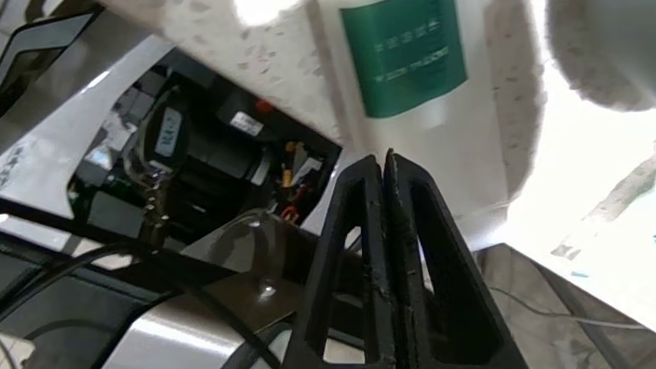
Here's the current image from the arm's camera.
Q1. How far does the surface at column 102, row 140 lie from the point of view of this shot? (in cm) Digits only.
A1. 80.8

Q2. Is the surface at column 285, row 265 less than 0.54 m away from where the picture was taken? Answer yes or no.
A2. yes

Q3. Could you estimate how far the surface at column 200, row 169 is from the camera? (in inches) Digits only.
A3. 33.7

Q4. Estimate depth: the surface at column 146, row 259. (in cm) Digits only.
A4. 27.9

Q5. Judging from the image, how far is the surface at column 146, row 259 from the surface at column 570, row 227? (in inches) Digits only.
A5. 7.2

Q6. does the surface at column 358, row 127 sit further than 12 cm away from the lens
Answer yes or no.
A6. yes

